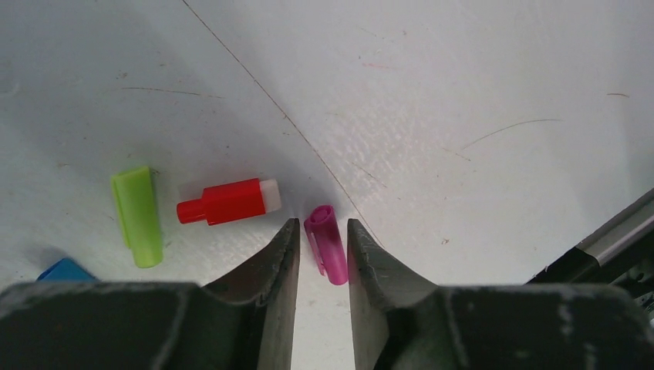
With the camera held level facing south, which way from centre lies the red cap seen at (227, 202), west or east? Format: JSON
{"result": "east"}
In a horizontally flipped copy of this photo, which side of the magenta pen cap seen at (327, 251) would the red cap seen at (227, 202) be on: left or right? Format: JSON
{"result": "right"}
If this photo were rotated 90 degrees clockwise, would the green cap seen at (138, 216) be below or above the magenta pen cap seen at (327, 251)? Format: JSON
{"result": "above"}
